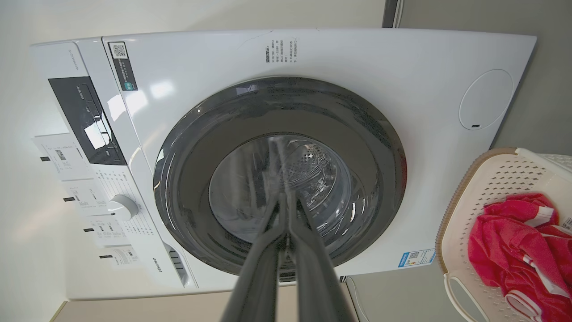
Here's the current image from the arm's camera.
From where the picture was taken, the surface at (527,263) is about 11.3 in away.
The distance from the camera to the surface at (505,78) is 14.3 in.
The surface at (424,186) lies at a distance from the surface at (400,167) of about 5.1 in.
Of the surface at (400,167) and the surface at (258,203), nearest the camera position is the surface at (400,167).
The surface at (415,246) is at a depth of 22.1 in.
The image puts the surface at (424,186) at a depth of 18.1 in.
